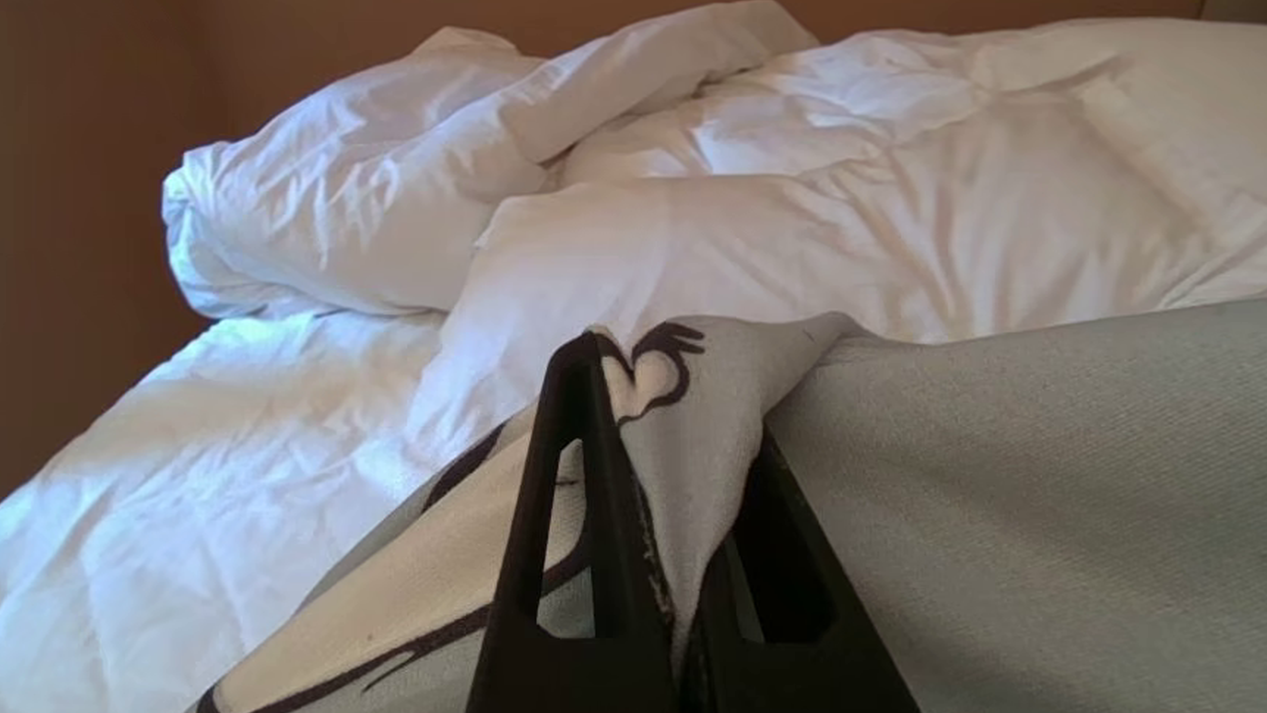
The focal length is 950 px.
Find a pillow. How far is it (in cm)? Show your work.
Position in the image: (979, 234)
Edge pixels: (440, 331), (1159, 191)
Size in the image = √((1159 − 440)² + (331 − 191)²) = 733 px
Real size ≈ 69.2 cm
Depth = focal length × real size / size in the image = 950 × 69.2 / 733 = 89.7 cm
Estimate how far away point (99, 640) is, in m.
0.78
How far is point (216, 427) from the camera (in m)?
1.07
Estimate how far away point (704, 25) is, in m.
1.47
